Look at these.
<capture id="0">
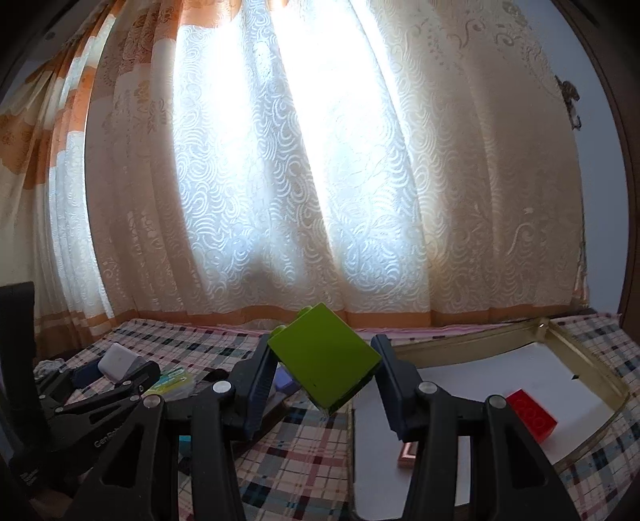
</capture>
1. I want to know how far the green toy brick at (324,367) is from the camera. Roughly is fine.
9 centimeters
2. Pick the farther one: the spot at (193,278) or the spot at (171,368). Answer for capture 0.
The spot at (193,278)
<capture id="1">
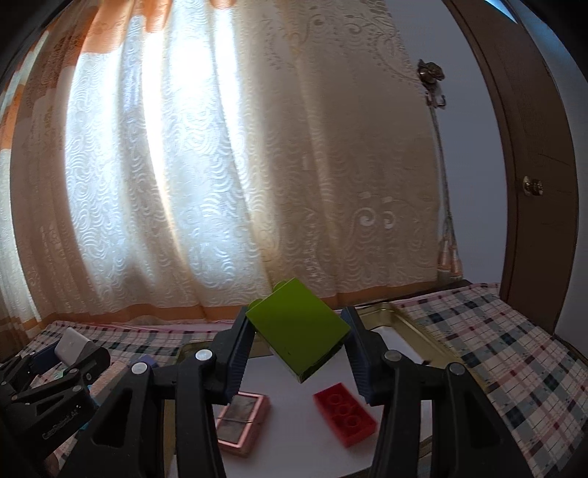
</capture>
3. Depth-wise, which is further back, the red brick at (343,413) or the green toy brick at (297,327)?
The red brick
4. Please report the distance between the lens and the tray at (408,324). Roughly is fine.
25 centimeters
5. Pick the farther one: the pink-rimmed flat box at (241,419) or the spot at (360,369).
The pink-rimmed flat box at (241,419)
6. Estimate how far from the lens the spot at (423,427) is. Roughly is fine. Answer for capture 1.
14 centimeters
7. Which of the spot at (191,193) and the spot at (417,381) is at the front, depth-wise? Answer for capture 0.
The spot at (417,381)
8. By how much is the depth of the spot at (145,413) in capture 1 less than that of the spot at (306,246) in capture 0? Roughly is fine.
33 centimeters
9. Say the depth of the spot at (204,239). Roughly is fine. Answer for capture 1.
34 centimeters
